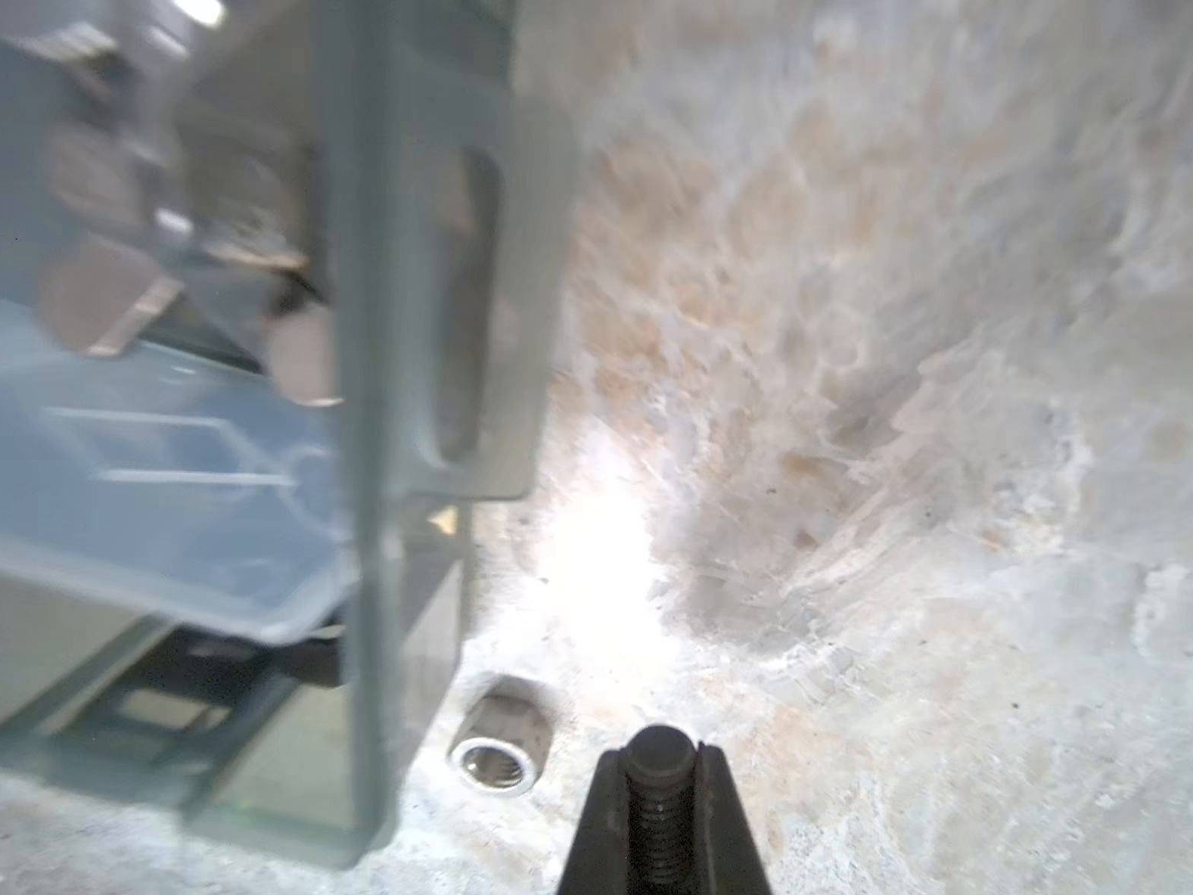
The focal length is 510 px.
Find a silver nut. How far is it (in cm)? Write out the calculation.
Position in the image: (502, 742)
Edge pixels: (482, 792), (522, 701)
Apparent size = sqrt((522 - 482)^2 + (792 - 701)^2) = 99 px
Actual size: about 2.7 cm
Depth = focal length * actual size / apparent size = 510 * 2.7 / 99 = 13.9 cm
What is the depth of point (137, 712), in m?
0.102
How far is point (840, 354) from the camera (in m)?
0.097
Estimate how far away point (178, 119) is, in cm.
6.3
